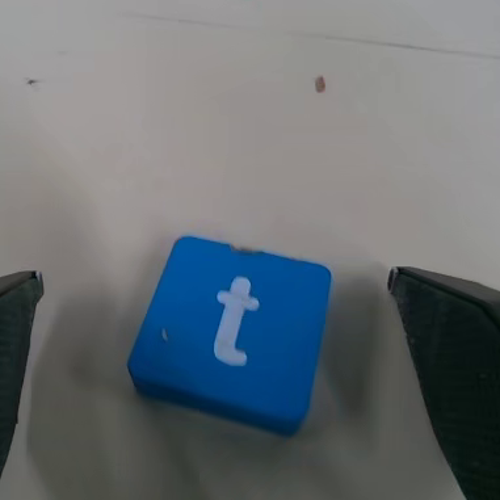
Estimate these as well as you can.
> Is the blue block @ <230, 336>'s width bigger than 60 mm?
no
> How far does the camera sit from the blue block @ <230, 336>?
90 mm from the camera.
